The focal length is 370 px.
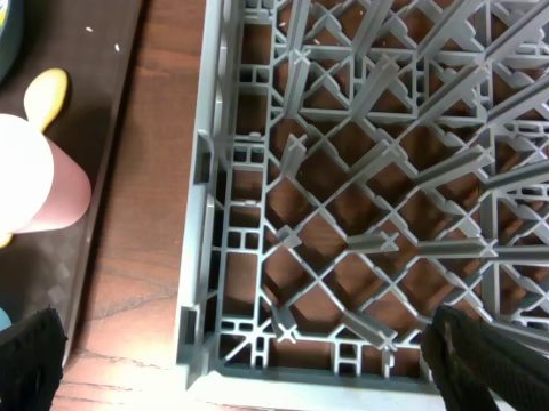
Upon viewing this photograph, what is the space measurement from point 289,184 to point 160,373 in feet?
0.588

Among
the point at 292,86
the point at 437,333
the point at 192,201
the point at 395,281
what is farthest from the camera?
the point at 395,281

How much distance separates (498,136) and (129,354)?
0.335 meters

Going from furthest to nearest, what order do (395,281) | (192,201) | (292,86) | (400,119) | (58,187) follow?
(400,119) → (395,281) → (292,86) → (58,187) → (192,201)

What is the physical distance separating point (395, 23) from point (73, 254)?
320mm

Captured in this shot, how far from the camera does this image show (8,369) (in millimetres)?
70

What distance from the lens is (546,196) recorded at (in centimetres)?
29.6

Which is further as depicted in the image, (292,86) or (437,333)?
(292,86)

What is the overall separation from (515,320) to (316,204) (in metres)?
0.163

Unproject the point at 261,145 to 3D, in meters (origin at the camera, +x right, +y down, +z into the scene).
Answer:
(-0.011, -0.047, 0.290)

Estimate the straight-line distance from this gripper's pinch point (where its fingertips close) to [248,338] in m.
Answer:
0.185

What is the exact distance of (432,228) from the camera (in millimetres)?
302

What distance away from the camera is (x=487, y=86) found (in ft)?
1.003

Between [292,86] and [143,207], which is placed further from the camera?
[143,207]

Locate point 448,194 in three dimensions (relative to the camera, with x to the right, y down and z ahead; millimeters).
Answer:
(138, -9, 310)

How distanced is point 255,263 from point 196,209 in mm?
105

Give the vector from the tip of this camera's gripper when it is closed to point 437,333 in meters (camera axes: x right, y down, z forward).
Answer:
(0.052, -0.001, 0.006)

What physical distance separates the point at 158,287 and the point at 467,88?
10.23 inches

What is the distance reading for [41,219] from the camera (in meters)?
0.221

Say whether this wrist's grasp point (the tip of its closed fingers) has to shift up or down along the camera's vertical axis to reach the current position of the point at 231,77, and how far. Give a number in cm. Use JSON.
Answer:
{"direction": "up", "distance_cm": 12.7}

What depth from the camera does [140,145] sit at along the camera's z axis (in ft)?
0.994

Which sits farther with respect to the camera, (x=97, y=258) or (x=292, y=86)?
(x=97, y=258)

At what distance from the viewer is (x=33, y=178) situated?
0.692 ft

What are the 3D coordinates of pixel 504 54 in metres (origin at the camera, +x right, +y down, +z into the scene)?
(0.174, -0.115, 0.298)

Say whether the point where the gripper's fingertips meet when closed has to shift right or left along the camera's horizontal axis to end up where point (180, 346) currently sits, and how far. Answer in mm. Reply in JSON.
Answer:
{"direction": "left", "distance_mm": 41}

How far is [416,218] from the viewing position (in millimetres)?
303

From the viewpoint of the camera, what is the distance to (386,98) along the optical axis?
31.0 cm
